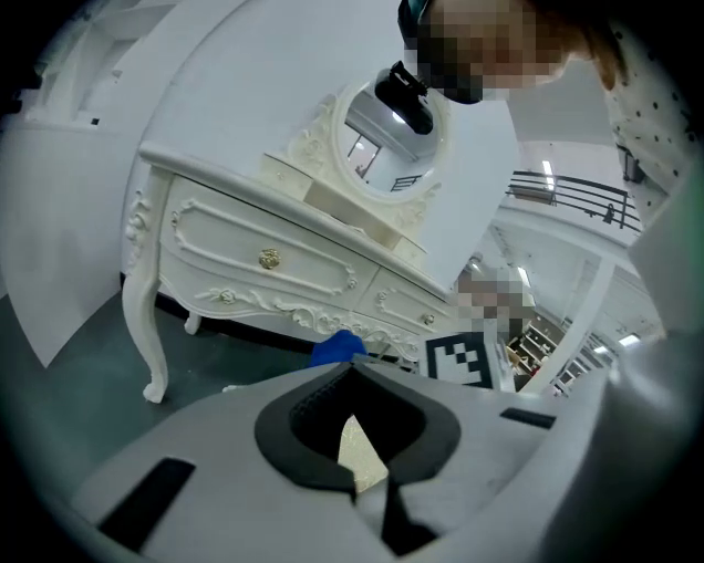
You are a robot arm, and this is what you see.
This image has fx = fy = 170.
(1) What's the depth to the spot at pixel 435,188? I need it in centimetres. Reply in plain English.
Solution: The spot at pixel 435,188 sits 68.0 centimetres from the camera.
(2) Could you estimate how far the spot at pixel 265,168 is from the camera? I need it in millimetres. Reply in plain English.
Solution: The spot at pixel 265,168 is at a depth of 390 millimetres.
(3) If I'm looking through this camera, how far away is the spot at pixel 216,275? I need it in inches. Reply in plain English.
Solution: In this image, the depth of the spot at pixel 216,275 is roughly 8.7 inches.
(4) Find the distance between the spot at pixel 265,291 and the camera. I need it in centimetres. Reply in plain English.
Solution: From the viewpoint of this photo, the spot at pixel 265,291 is 27.1 centimetres away.
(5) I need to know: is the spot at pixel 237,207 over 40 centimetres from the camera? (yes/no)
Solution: No.
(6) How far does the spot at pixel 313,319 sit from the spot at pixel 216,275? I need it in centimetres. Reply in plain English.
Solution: distance from the spot at pixel 216,275 to the spot at pixel 313,319 is roughly 19.5 centimetres
